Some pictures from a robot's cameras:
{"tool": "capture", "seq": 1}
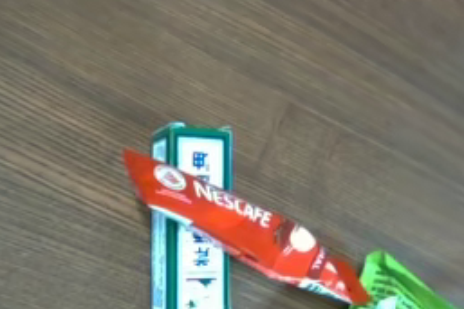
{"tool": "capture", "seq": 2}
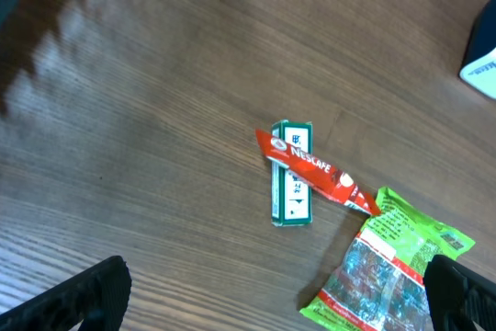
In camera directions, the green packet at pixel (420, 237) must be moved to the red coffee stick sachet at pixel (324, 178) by 0.110 metres to the left, 0.066 metres up and 0.039 metres back.
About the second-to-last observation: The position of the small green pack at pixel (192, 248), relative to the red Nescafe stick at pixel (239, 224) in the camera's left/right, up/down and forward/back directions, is 0.022 metres to the left, 0.011 metres down and 0.005 metres back.
